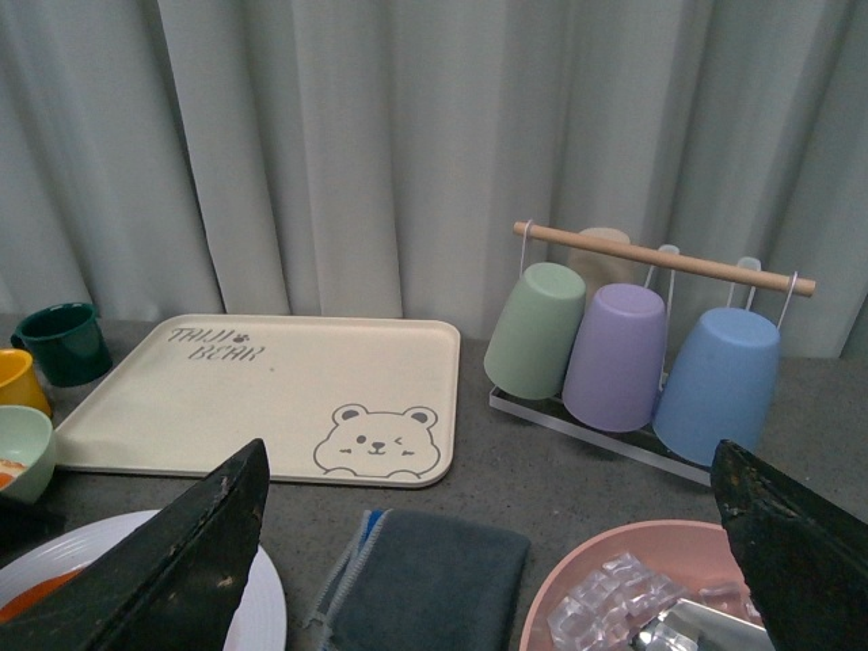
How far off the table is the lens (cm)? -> 35.2
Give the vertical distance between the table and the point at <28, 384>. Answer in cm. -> 4.4
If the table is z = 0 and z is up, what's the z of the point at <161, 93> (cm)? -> 28.6
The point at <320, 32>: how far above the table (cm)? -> 34.1
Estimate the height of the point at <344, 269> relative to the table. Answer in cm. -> 8.9
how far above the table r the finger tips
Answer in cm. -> 28.2
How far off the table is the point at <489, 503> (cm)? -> 0.0
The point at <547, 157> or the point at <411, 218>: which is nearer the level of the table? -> point at <411, 218>
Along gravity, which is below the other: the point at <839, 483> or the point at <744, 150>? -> point at <839, 483>
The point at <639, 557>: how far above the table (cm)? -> 8.0
